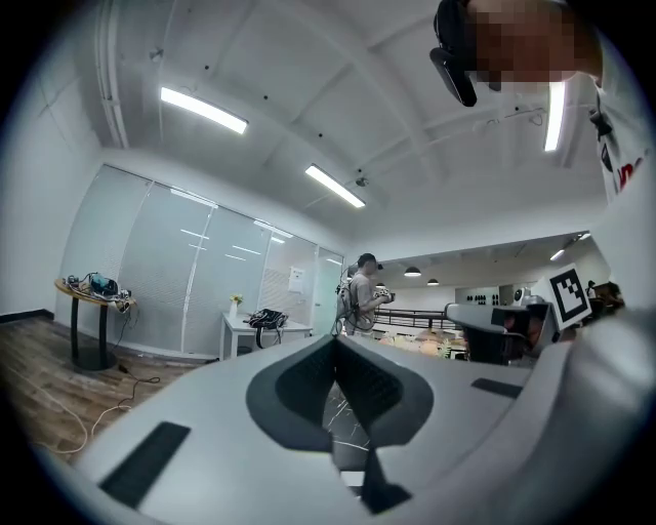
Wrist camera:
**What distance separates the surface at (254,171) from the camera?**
Approx. 255.9 centimeters

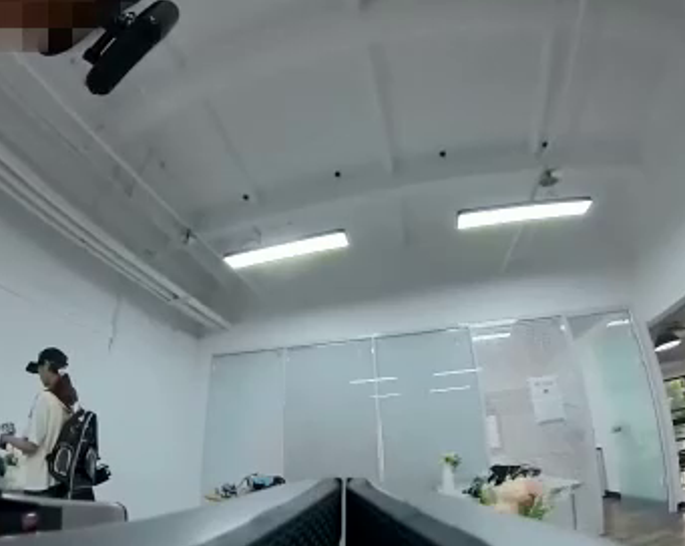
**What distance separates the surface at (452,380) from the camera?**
Approx. 287.8 centimeters

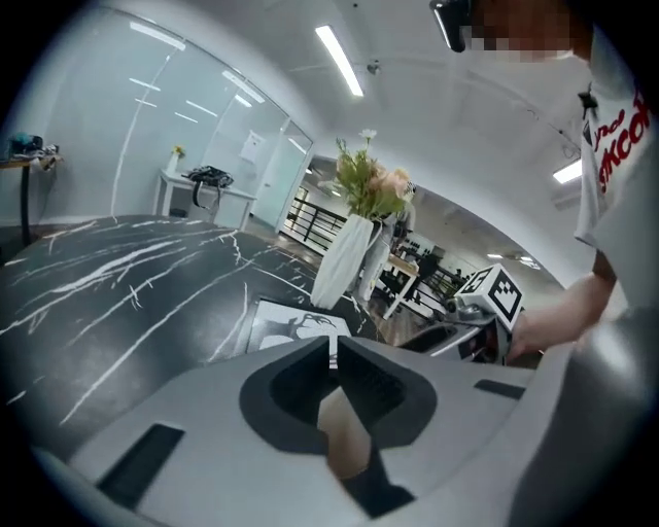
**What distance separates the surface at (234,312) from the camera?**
Approx. 21.2 centimeters

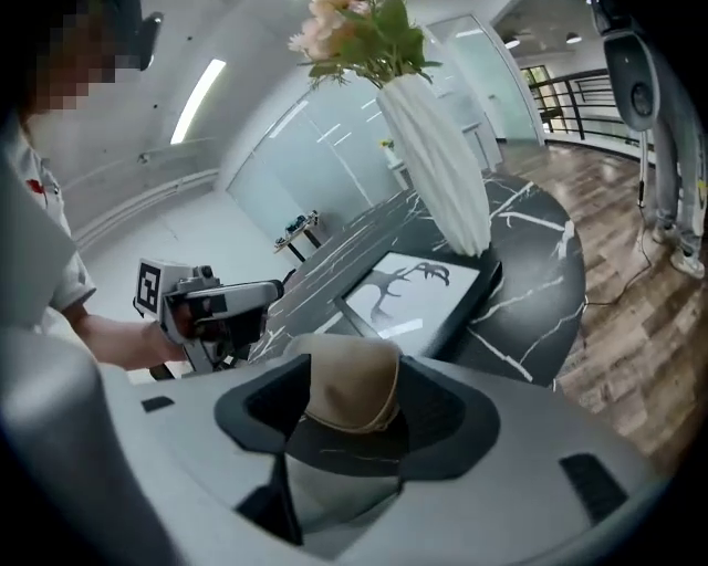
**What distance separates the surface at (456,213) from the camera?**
Approx. 16.0 centimeters

